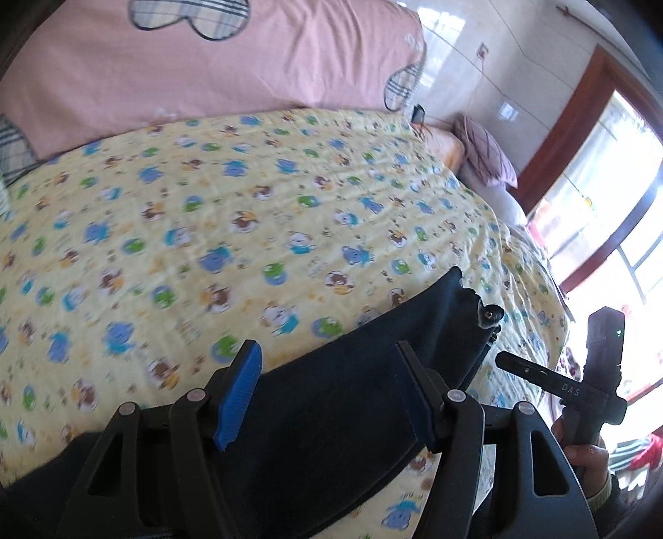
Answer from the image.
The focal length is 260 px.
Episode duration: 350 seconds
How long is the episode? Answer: The episode lasts 350 seconds.
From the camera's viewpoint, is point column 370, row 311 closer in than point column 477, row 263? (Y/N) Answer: Y
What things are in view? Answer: In view are a printed sheet, a pink cover with plaid patches, a dark piece of cloth, pillows, a doorway, black gripper jaws and a hand holding a black device.
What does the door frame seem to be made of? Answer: The door frame looks like it is made of brown wood.
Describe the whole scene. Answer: A bed with a pale yellow cartoon-print sheet fills most of the view, with a pink cover at the far side and a dark piece of cloth lying in front. Black gripper jaws with a blue pad reach in from the bottom, and a hand on the right holds another black device. Behind the bed are a light tiled wall and a bright doorway with a brown frame.
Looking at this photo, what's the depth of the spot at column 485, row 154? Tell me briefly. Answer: Roughly 41.7 in.
